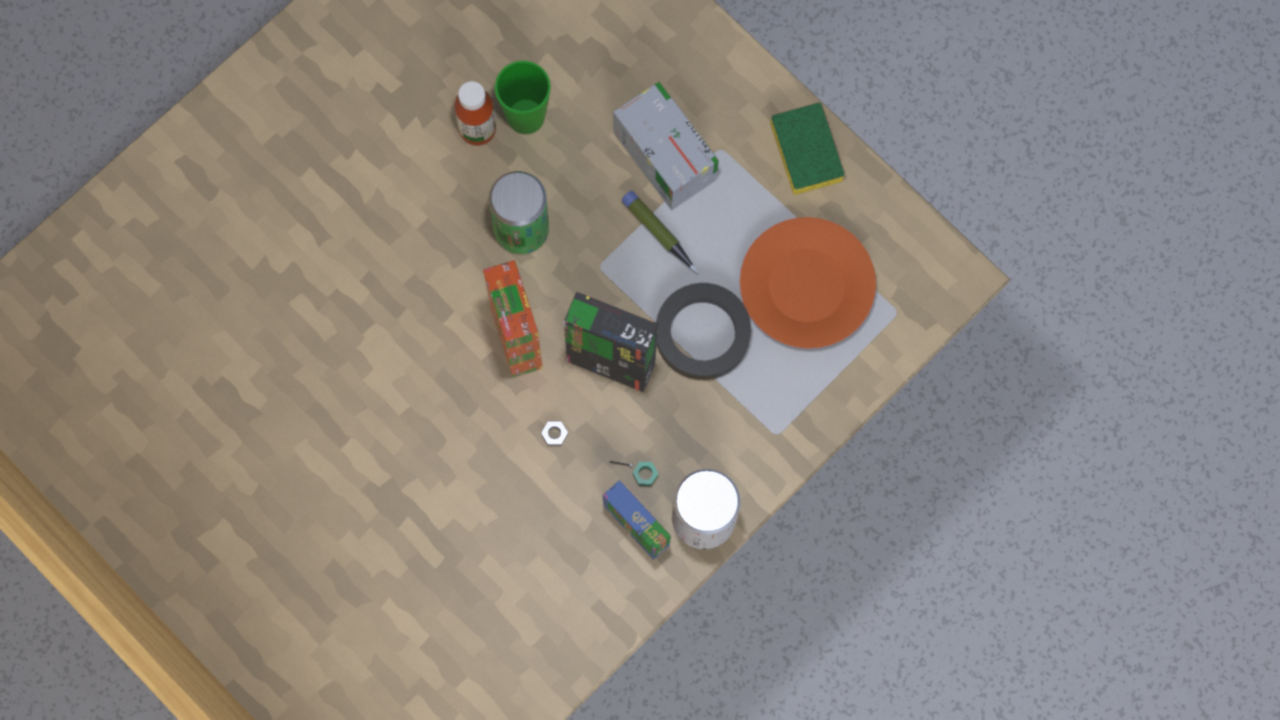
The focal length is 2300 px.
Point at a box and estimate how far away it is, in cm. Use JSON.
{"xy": [665, 145], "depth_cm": 268.6}
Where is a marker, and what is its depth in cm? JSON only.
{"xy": [656, 227], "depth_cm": 272.0}
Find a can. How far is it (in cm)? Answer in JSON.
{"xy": [519, 212], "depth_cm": 261.8}
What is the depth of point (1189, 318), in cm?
349.7
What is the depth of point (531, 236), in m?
2.669
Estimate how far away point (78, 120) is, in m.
3.554
